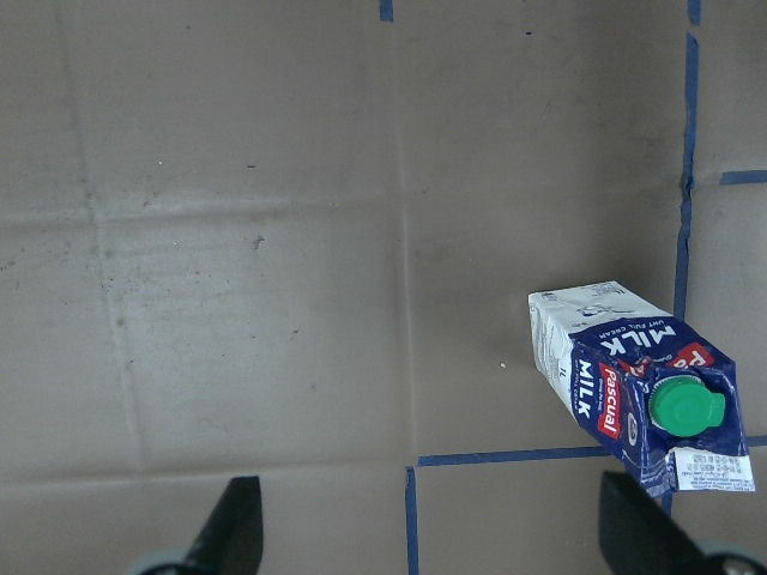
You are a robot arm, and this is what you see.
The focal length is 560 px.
Only counting the approach direction, the green cap is forward of the fingertip plane by 13.0 cm.
With respect to the gripper tips, the lateral displacement of the green cap is 14.2 cm to the right.
